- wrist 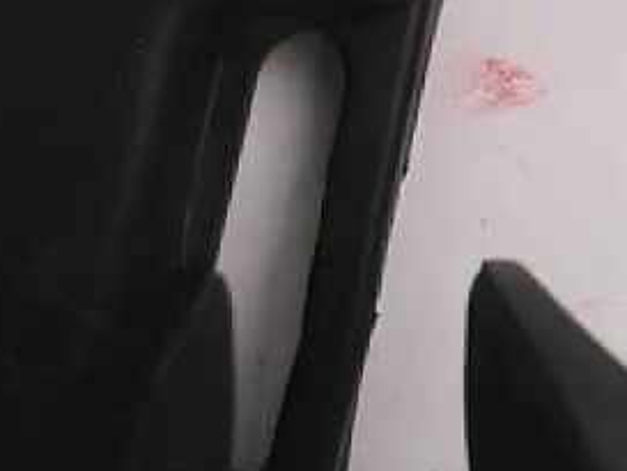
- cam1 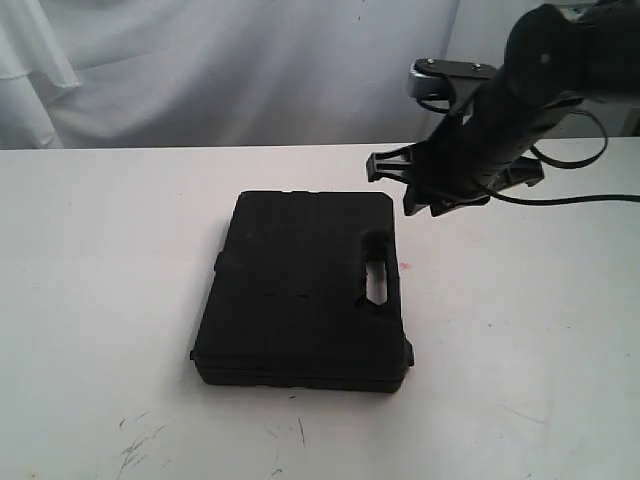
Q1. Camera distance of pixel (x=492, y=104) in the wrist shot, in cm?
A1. 25.0

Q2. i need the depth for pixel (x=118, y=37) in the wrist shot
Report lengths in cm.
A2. 20.6

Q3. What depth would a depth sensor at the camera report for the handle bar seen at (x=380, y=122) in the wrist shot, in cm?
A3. 21.6

